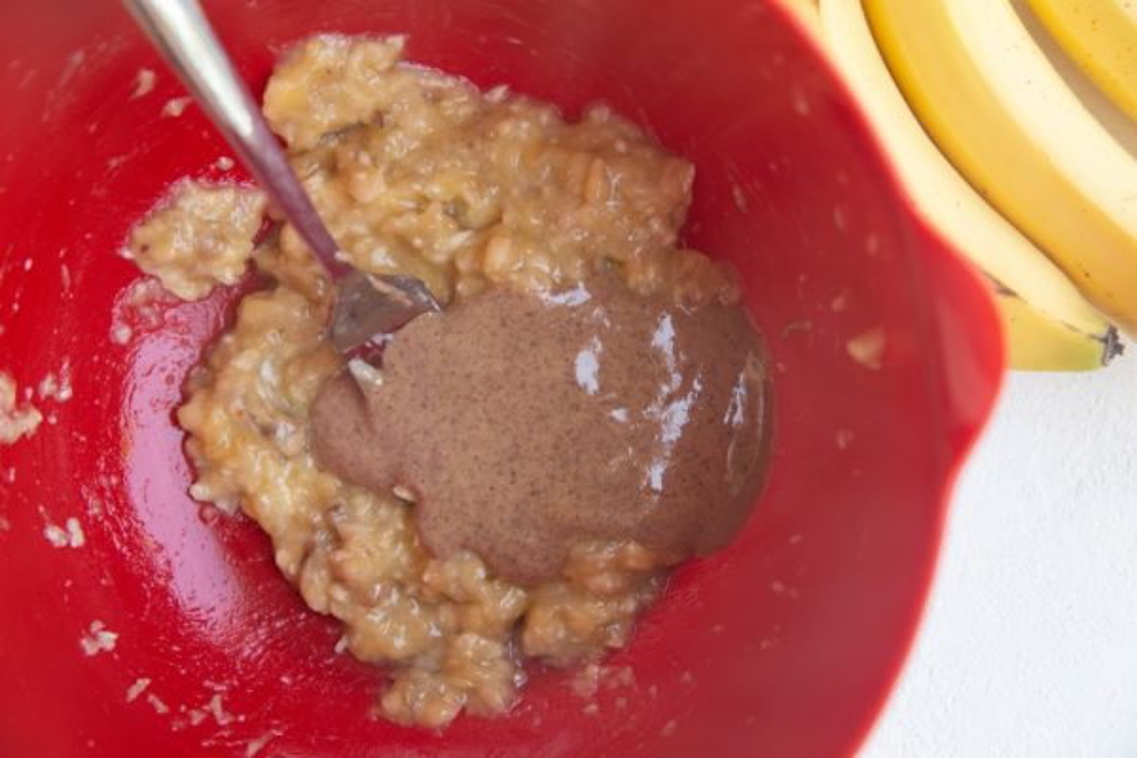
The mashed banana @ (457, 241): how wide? About 10.9 centimetres.
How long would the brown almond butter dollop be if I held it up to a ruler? About 9.2 centimetres.
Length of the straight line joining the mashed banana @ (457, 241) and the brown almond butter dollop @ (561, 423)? About 4.4 centimetres.
